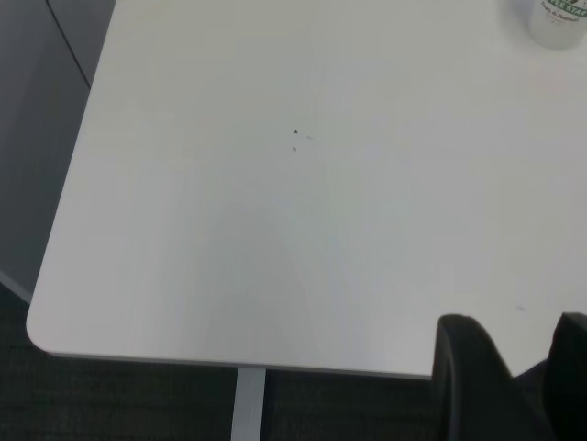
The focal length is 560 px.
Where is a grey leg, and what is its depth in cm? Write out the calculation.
Location: (248, 413)
Endpoints: (234, 403), (263, 406)
Span in pixels = √((263 − 234)² + (406 − 403)²) = 29 px
Physical span ≈ 6.4 cm
Distance = focal length × physical span / span in pixels = 560 × 6.4 / 29 = 123.6 cm
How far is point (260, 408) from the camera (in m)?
1.260
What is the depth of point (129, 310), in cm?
48.7
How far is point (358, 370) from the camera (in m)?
0.464
